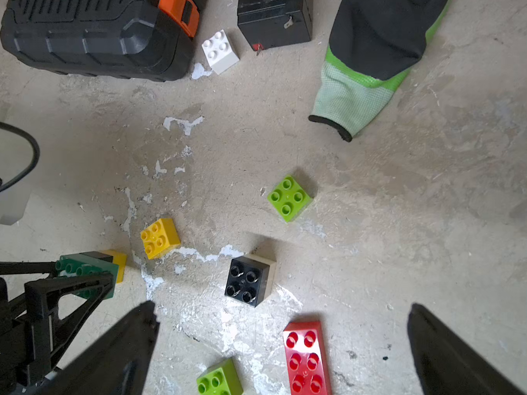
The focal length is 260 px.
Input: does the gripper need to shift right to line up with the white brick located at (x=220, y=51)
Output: no
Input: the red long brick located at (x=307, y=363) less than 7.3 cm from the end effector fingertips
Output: no
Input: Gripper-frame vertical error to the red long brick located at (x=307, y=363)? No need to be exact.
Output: Shift 15 cm down.
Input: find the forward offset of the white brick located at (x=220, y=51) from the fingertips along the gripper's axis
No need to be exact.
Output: Around 27 cm to go.
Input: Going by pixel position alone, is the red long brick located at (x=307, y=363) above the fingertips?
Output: No.
